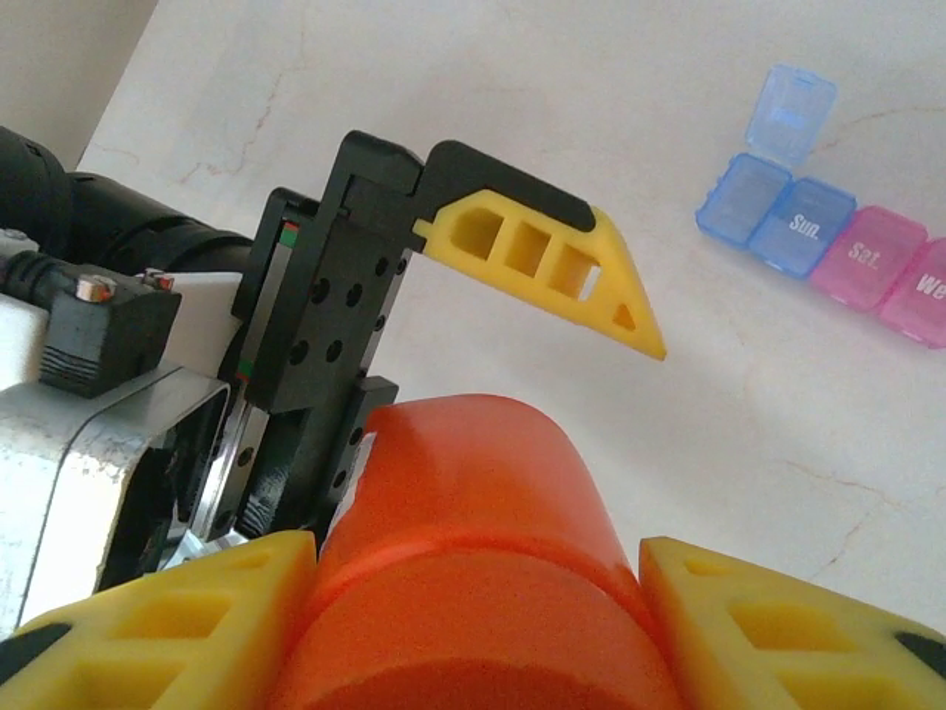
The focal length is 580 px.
Question: Is `depth(the pill-box strip at pixel <828, 237>) - depth(the orange bottle at pixel <473, 548>)` negative or positive?
Answer: positive

Question: Consider two claims. First: the pill-box strip at pixel <828, 237> is farther from the lens than the orange bottle at pixel <473, 548>. Second: the orange bottle at pixel <473, 548> is farther from the lens than the pill-box strip at pixel <828, 237>. Which one is wrong, the second claim or the first claim?
Answer: the second claim

Question: If a wiper moved rightward across the whole photo, which would it pass later, the orange bottle at pixel <473, 548> or the pill-box strip at pixel <828, 237>?
Answer: the pill-box strip

Question: If the orange bottle at pixel <473, 548> tows the pill-box strip at pixel <828, 237> behind it, which way is the pair heading in the image, left or right?
Answer: left

